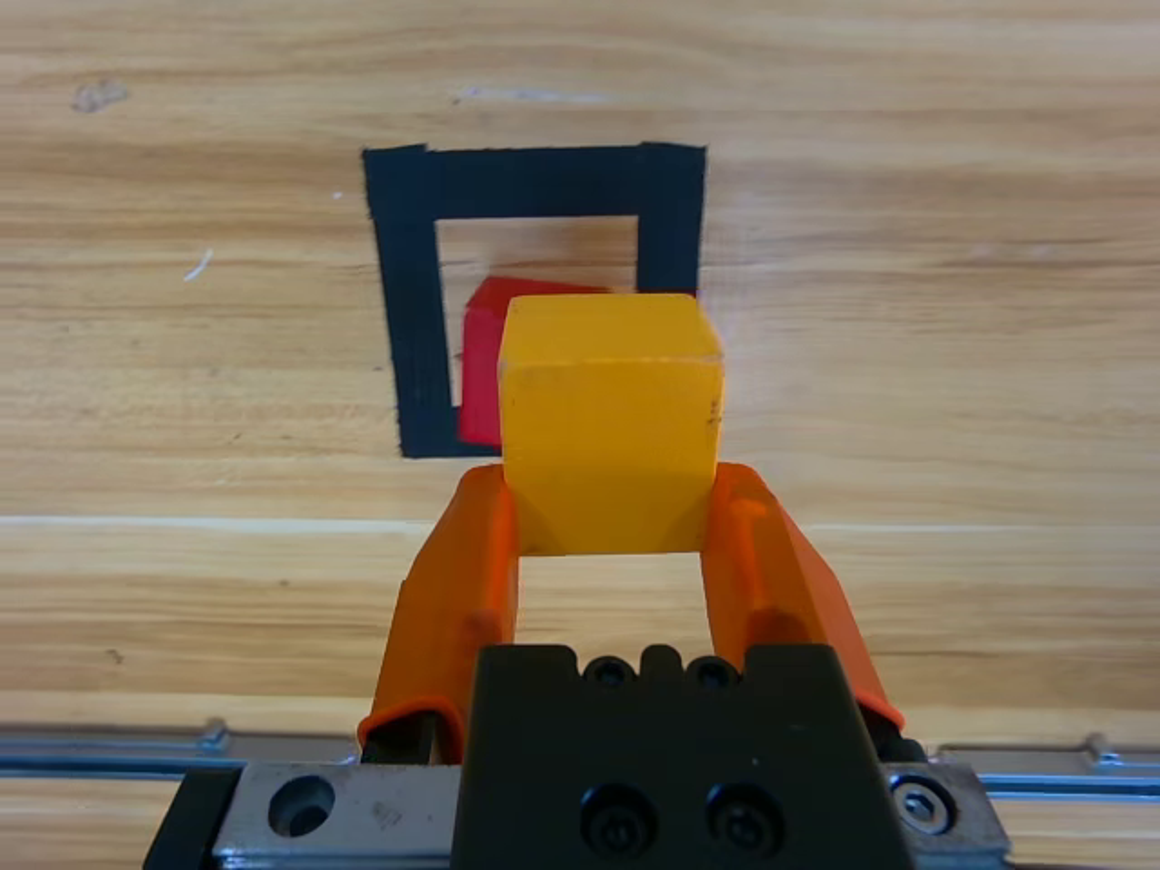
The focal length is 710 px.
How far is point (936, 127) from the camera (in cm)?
20.3
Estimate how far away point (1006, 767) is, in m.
0.306
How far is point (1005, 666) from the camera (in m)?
0.291
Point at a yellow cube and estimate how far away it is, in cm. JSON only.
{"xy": [609, 379], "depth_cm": 12.5}
